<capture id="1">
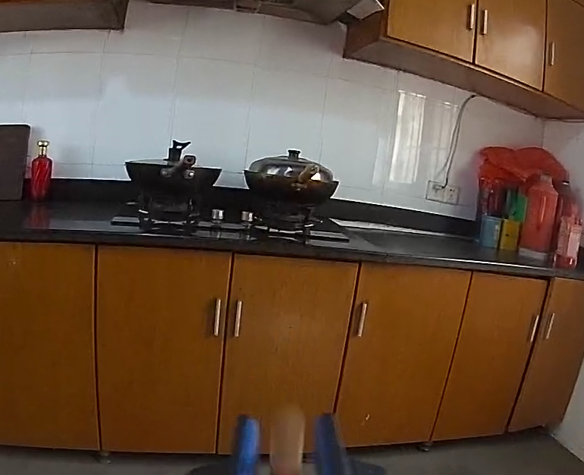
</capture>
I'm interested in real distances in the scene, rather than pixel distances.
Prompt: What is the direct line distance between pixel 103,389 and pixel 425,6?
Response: 1.63 meters

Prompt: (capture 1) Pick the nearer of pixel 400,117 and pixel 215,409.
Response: pixel 215,409

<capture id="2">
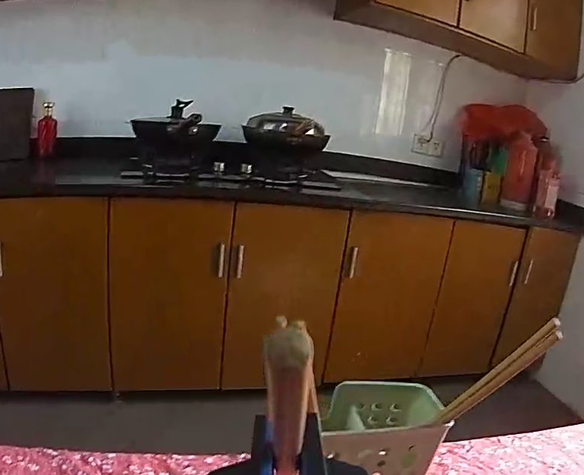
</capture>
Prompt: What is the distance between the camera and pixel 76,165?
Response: 1.48 meters

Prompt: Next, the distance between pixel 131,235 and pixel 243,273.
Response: 0.36 meters

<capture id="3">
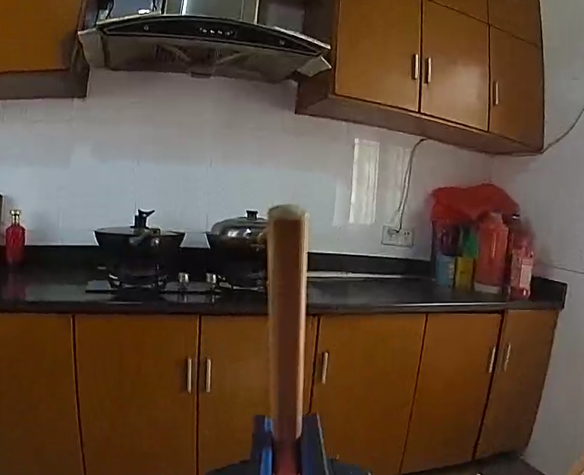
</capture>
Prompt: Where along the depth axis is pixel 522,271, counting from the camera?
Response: 1.77 meters

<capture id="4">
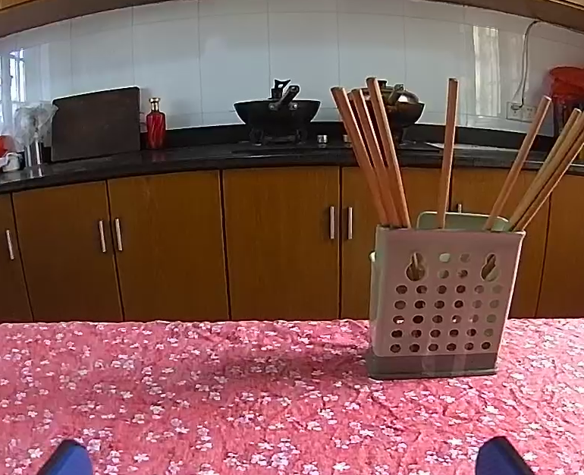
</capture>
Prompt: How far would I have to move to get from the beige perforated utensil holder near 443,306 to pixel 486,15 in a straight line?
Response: 2.00 meters

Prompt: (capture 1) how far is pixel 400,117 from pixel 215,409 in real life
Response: 1.35 meters

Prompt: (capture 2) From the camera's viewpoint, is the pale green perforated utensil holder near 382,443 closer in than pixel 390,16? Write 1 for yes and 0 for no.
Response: 1

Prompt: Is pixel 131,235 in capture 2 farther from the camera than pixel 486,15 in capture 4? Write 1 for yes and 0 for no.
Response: 0

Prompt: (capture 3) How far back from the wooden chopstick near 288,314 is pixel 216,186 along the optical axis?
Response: 1.76 meters

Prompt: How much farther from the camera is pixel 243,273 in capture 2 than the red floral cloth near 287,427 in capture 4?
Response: 1.09 meters

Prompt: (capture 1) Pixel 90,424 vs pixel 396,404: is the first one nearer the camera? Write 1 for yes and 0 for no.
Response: 1

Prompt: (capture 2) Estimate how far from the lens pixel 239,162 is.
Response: 1.64 meters

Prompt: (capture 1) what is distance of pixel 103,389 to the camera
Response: 1.22 meters

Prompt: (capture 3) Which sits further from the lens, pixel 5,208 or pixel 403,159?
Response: pixel 403,159

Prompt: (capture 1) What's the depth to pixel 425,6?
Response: 1.46 meters

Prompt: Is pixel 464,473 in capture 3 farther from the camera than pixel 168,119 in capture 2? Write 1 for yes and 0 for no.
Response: 1

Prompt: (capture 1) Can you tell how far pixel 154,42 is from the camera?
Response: 1.61 meters

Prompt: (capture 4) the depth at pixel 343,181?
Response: 1.45 meters

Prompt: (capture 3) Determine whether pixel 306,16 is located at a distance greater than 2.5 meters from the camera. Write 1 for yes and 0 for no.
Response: 0

